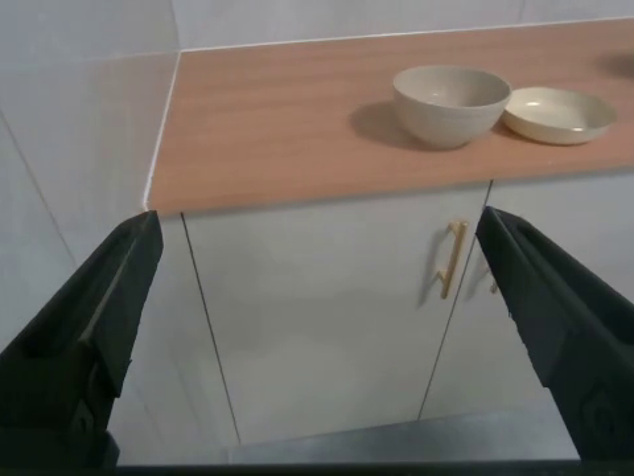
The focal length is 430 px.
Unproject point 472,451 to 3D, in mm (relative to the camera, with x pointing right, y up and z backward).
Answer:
(337, -465, -946)

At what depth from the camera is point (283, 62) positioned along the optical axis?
745 mm

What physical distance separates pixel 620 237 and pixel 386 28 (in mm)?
569

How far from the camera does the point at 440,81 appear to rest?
58.4 cm

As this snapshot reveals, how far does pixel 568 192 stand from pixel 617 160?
0.061m

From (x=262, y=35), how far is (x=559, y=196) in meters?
0.611

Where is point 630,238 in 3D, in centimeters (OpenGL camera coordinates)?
(41.1, -0.1, -58.5)

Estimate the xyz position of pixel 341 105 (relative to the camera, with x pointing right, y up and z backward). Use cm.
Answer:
(3.3, 18.5, -60.4)

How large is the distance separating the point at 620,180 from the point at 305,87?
42.6cm

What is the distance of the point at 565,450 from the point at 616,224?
0.647m

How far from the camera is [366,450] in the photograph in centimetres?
93.9

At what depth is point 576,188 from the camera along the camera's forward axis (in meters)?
0.512

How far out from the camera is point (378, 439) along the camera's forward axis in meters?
0.954

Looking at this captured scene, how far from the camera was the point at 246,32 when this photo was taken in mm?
826

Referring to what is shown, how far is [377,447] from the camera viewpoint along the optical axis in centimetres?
94.4

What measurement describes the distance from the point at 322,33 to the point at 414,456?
906 millimetres

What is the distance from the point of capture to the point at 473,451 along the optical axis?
3.104ft

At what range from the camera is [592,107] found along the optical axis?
0.582 metres
